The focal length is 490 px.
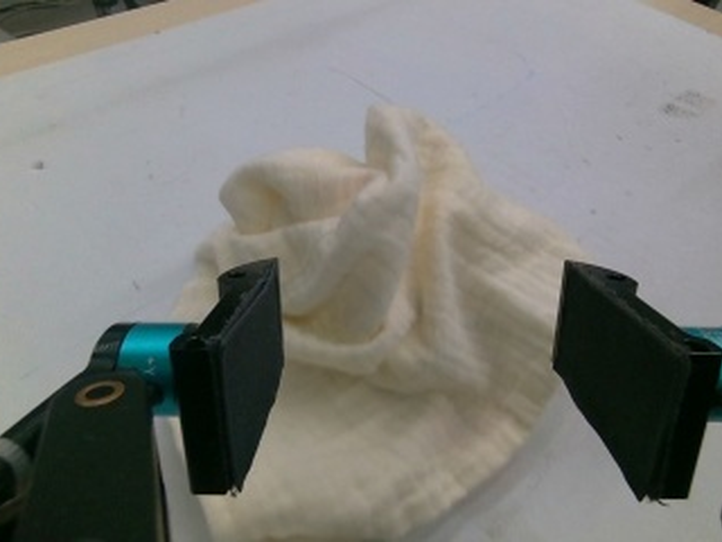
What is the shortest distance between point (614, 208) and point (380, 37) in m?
0.223

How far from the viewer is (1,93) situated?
0.297 metres

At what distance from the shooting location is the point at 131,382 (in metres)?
0.069

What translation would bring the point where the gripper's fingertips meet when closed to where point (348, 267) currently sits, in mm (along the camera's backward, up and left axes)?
(-49, 9, 16)

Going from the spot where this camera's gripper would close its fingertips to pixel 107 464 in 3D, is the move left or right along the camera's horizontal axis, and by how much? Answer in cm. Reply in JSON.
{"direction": "left", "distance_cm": 4.1}

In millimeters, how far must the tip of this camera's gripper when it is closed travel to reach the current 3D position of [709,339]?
57

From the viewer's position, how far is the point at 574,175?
0.295m

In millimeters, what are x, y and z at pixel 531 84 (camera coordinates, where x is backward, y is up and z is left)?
(-358, 138, -126)

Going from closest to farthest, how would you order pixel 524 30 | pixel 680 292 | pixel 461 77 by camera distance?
pixel 680 292 → pixel 461 77 → pixel 524 30

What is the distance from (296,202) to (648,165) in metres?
0.250

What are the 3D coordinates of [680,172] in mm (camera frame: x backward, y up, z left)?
(-306, 63, -204)

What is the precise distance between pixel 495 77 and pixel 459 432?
275 mm

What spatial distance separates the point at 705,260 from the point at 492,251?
15.7cm

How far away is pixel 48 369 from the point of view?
191 mm

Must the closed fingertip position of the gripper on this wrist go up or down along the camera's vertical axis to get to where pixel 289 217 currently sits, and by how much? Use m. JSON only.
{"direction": "up", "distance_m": 0.027}

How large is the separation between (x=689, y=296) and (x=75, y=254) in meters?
0.297

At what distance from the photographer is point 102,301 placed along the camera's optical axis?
0.212m

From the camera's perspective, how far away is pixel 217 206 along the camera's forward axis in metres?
0.253

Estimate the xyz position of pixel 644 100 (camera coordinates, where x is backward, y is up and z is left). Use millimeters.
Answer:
(-359, 127, -212)

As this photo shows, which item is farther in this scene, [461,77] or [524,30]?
[524,30]

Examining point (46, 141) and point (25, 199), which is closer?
point (25, 199)

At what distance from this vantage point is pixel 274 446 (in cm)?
17.8

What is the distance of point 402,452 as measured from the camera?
0.173 meters

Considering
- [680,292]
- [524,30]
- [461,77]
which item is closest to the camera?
[680,292]

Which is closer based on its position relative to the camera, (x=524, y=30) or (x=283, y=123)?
(x=283, y=123)

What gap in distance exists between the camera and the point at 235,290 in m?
0.089
